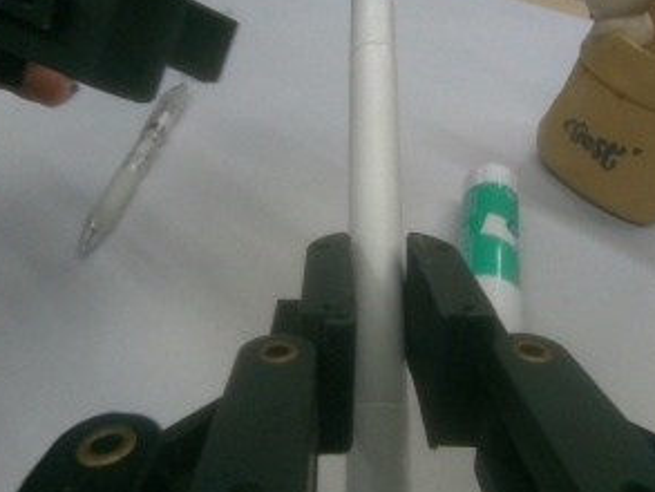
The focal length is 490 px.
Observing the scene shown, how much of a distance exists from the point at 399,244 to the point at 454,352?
0.03m

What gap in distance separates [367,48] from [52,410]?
161mm

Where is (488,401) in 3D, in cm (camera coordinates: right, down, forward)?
(2.3, 2.2, 6.8)

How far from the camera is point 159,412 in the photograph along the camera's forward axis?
0.561 ft

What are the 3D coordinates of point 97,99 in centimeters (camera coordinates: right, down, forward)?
(-15.1, -9.6, 31.9)

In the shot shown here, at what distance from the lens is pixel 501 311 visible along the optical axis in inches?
6.58

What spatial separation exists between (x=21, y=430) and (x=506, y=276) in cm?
17.9

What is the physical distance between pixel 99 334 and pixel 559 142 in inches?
8.92

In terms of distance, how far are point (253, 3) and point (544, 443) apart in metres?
0.46

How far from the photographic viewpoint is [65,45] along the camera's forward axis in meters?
0.10

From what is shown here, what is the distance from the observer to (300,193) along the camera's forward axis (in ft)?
0.82

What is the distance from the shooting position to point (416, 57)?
354 millimetres

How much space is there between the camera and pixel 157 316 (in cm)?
19.9

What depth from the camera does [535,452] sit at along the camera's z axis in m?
0.05

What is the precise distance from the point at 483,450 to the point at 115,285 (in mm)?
182

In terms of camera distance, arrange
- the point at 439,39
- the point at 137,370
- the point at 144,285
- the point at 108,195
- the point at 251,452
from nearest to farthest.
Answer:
the point at 251,452, the point at 137,370, the point at 144,285, the point at 108,195, the point at 439,39

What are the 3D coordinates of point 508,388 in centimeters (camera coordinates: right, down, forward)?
(2.3, 1.8, 6.0)

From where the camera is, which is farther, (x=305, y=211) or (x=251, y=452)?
(x=305, y=211)

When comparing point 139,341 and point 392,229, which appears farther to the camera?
point 139,341

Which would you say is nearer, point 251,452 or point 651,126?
point 251,452

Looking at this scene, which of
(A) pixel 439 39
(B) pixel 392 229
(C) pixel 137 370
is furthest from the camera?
(A) pixel 439 39

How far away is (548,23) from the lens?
0.39 meters

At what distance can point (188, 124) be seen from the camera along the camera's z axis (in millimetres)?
296
